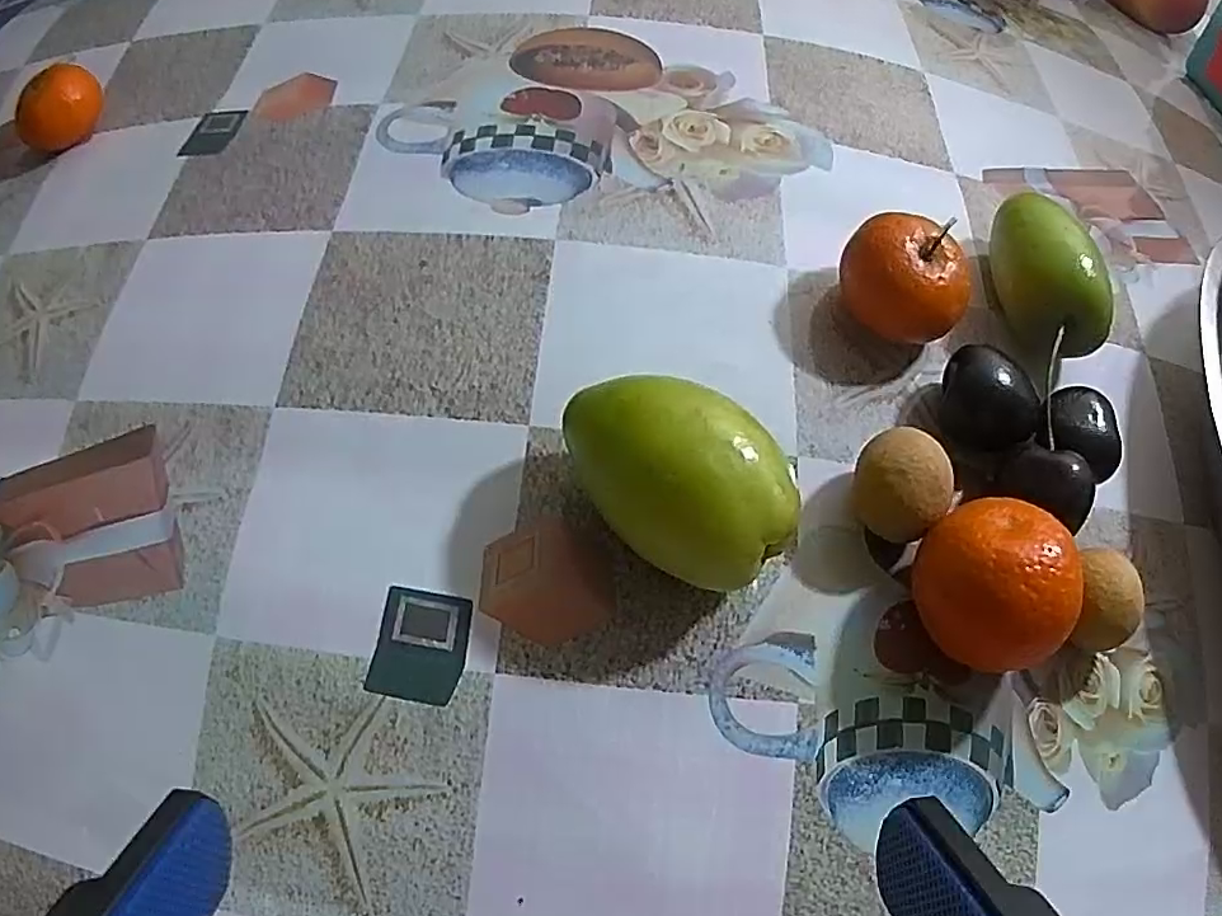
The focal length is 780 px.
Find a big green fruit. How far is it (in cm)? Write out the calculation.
Location: (677, 468)
Edges: (594, 384), (766, 557)
Size in pixels = sqrt((766 - 594)**2 + (557 - 384)**2) = 244 px
True size ~ 5.0 cm
Depth = focal length * true size / size in pixels = 780 * 5.0 / 244 = 16.0 cm
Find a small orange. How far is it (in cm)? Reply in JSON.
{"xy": [995, 582], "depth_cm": 14.2}
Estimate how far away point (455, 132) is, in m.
0.223
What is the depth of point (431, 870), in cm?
15.5
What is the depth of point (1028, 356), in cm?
19.6
